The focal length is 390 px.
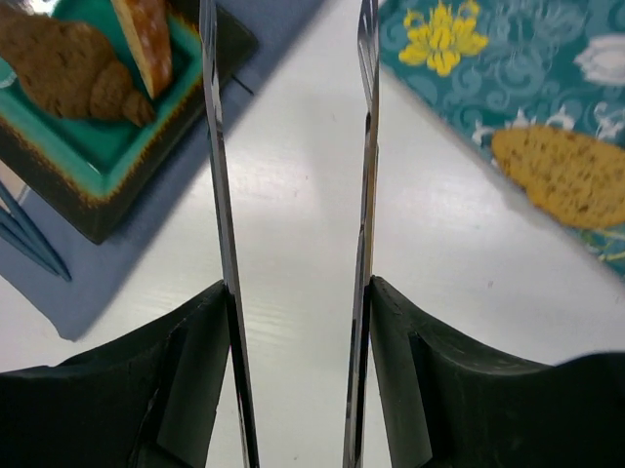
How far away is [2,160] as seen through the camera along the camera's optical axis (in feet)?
1.04

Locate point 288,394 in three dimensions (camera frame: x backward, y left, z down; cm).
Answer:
(-31.7, 2.1, 13.0)

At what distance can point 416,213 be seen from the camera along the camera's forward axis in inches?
11.76

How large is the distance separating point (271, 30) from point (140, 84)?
11.4 centimetres

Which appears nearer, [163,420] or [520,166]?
[163,420]

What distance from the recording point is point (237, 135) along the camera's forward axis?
1.030ft

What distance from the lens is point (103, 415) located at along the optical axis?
0.191 ft

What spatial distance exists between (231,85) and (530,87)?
223 mm

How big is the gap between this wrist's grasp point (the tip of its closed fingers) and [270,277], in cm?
17.0

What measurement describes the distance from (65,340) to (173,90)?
0.783 feet

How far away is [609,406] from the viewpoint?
3.3 centimetres

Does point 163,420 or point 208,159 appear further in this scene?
point 208,159

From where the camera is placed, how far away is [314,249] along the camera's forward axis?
0.31 meters

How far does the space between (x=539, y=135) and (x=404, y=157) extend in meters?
0.09

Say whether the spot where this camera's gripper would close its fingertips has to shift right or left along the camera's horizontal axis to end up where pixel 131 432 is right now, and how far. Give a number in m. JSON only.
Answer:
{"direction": "left", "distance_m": 0.027}

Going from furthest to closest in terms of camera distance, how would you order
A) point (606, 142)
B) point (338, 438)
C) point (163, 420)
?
1. point (338, 438)
2. point (606, 142)
3. point (163, 420)

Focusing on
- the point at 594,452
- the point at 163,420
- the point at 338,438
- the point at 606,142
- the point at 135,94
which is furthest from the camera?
the point at 338,438

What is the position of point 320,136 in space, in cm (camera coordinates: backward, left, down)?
(-30.6, -0.5, -8.0)

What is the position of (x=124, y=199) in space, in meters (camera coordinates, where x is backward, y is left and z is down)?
(-0.303, 0.150, -0.029)

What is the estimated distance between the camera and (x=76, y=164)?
316 mm

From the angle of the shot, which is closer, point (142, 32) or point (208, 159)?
point (142, 32)

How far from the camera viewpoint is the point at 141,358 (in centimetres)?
7.6

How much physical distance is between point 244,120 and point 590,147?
25.2 centimetres

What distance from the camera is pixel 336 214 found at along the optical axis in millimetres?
307

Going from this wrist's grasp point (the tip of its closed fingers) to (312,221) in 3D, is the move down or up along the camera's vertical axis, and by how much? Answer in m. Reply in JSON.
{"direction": "up", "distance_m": 0.031}

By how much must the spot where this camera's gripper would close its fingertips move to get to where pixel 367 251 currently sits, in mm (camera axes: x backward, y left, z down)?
(-155, -47, -8)

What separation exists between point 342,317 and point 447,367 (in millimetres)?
245
